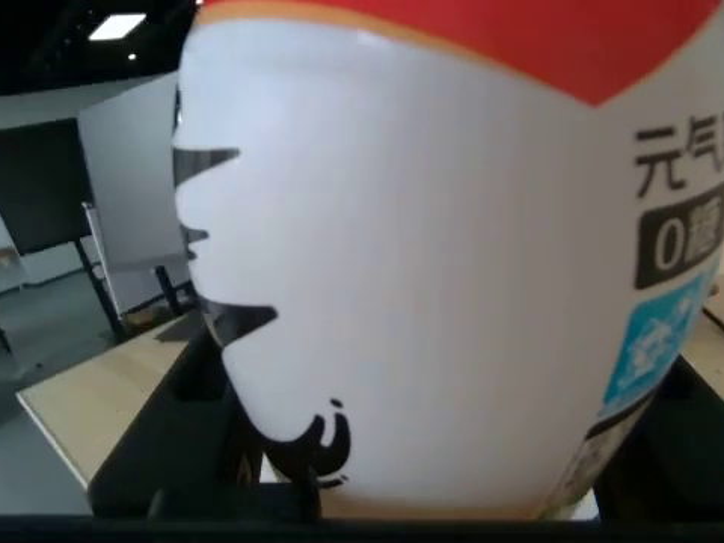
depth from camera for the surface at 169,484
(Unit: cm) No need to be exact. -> Roughly 7 centimetres.
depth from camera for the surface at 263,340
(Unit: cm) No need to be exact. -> Roughly 6 centimetres.
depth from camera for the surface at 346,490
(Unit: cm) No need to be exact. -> Roughly 7 centimetres.
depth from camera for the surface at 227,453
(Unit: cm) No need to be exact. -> Roughly 7 centimetres.
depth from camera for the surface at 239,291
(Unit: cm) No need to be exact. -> Roughly 6 centimetres.
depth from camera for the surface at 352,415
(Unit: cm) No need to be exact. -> Roughly 6 centimetres.
